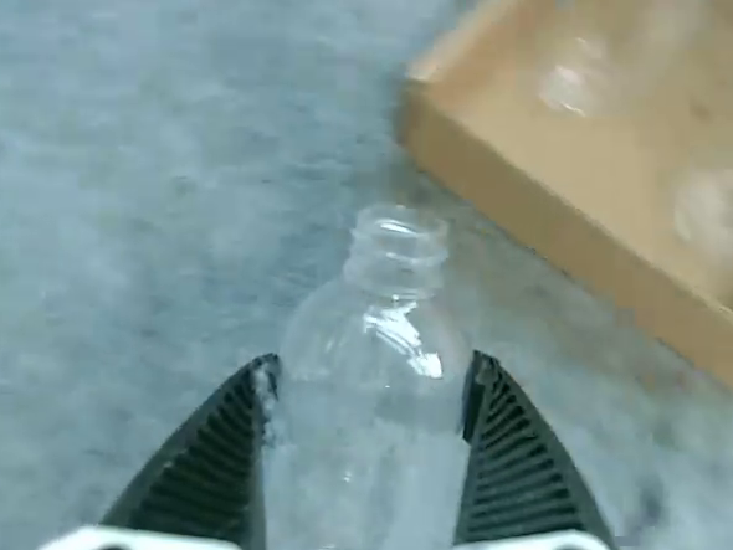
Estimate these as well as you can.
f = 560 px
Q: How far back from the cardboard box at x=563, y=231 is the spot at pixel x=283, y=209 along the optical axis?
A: about 1.0 inches
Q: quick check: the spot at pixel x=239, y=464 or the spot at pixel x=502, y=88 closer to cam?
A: the spot at pixel x=239, y=464
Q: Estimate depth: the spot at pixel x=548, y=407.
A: about 7.1 inches
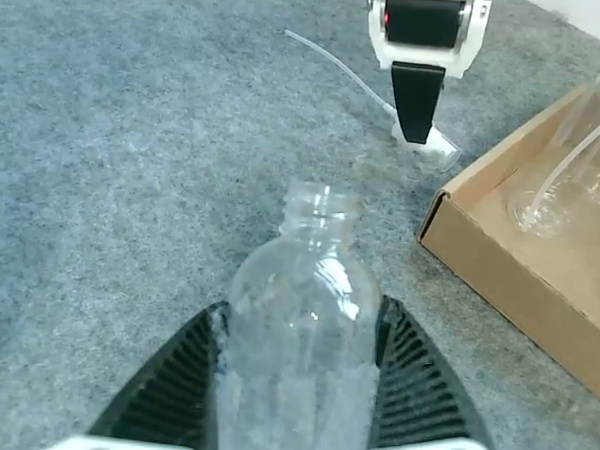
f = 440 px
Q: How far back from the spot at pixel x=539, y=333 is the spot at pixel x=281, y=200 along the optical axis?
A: about 2.0 inches
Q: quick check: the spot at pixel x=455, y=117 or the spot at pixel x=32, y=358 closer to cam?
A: the spot at pixel x=32, y=358
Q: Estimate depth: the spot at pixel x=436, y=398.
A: about 3.4 inches
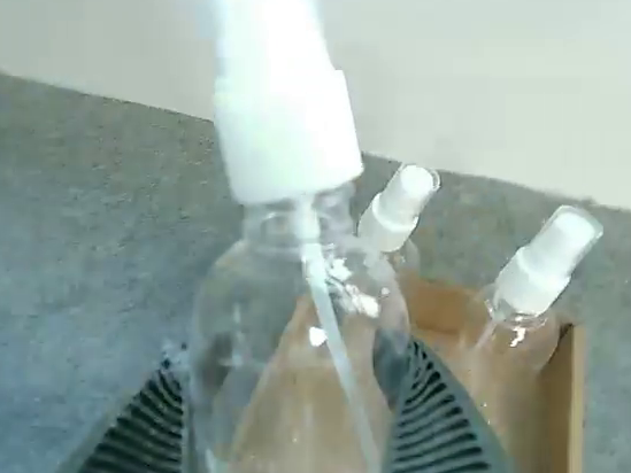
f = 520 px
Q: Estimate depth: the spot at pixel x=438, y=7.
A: about 13.5 inches
